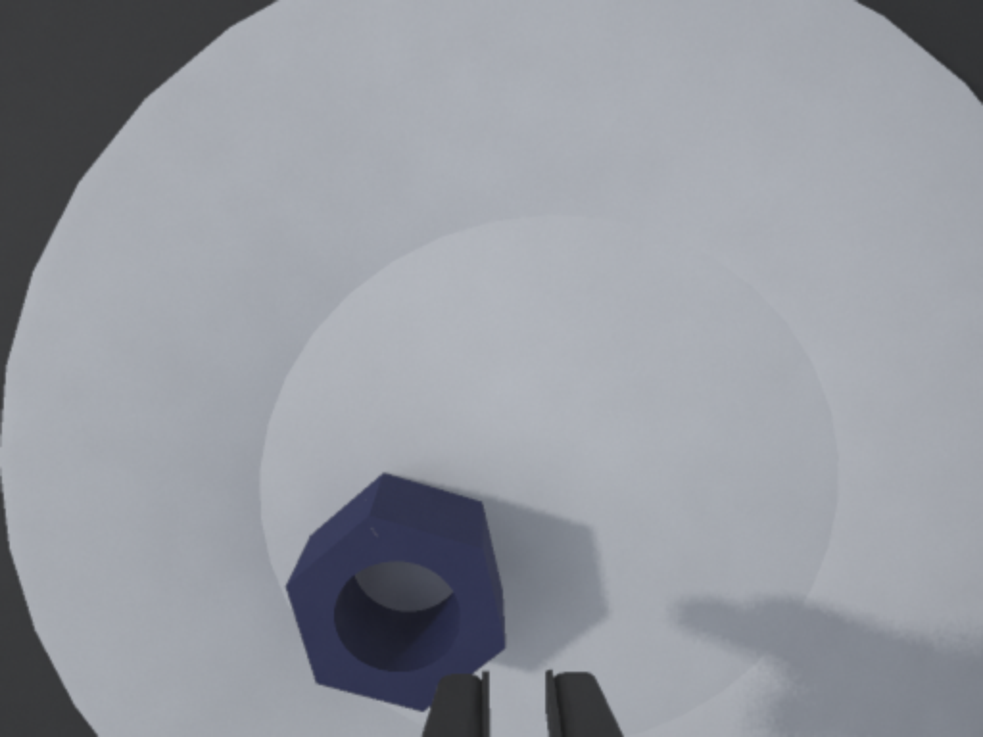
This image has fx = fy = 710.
Shift needed to aim at the plate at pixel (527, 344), excluding any forward motion? In cm, please. No need to be exact. Say it as you would aloud.
=> right by zero centimetres, then up by five centimetres
Q: lateral offset of the spot at pixel (417, 632) from the end effector's fingertips. In cm, please. No need to be exact. Say it as you would aloud.
=> left by two centimetres
Give the end-effector-frame move to the spot at pixel (736, 375), all three parts. In cm, please. No need to be exact. Say it as you would aloud.
=> right by five centimetres, then up by four centimetres, then forward by four centimetres
Is the gripper going to be short of the nut even after moving 5 centimetres in the direction it points?
=> nope
What is the Euclidean distance from the gripper fingertips to the spot at pixel (2, 238)? In cm, please. No need to be exact. Say it as you would aloud.
=> thirteen centimetres
Tell me how much farther the gripper must advance to line up with the plate. In cm, please. No need to be exact. Say it as you would aloud.
=> four centimetres
How much farther forward along the gripper's pointing direction is the spot at pixel (417, 632) than the fingertips? In cm, please. No need to be exact. Say it as you would aloud.
=> three centimetres
